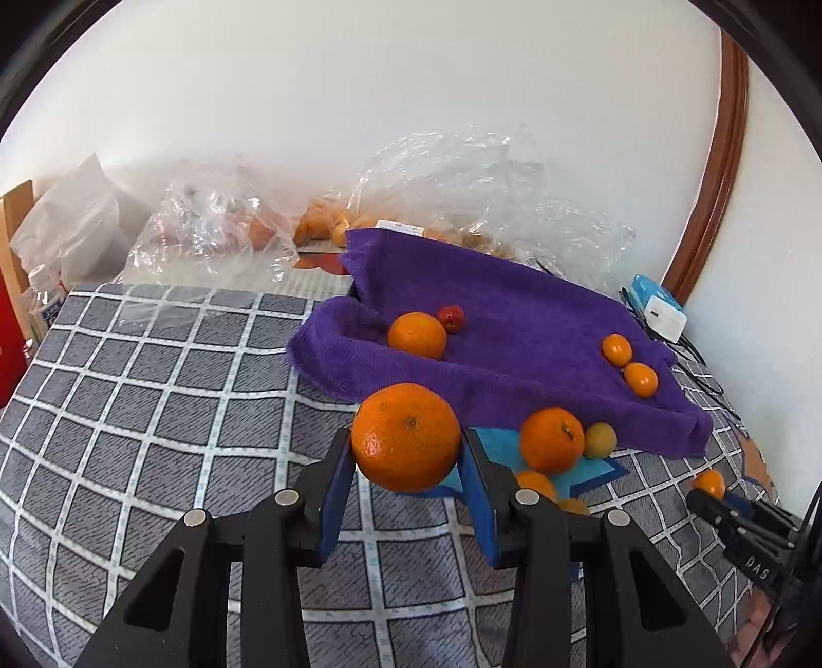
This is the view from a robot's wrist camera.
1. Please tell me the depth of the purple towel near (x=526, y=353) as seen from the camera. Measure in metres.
The depth is 0.26 metres.
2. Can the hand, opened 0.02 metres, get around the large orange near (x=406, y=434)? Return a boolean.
false
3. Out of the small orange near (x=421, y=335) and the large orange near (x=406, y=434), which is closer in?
The large orange is nearer the lens.
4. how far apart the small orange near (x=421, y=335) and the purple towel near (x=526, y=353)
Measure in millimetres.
Straight line: 110 millimetres.
